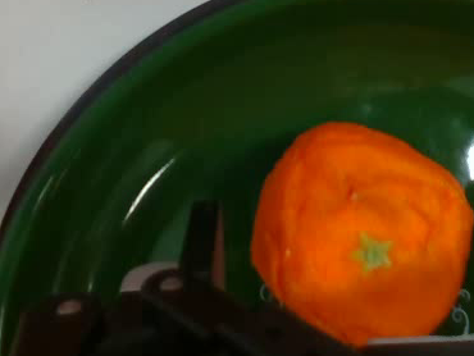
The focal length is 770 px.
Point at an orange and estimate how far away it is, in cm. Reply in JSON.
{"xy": [363, 227], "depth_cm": 18.9}
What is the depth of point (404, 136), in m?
0.234
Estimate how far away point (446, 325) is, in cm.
23.3
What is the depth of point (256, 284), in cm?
23.3
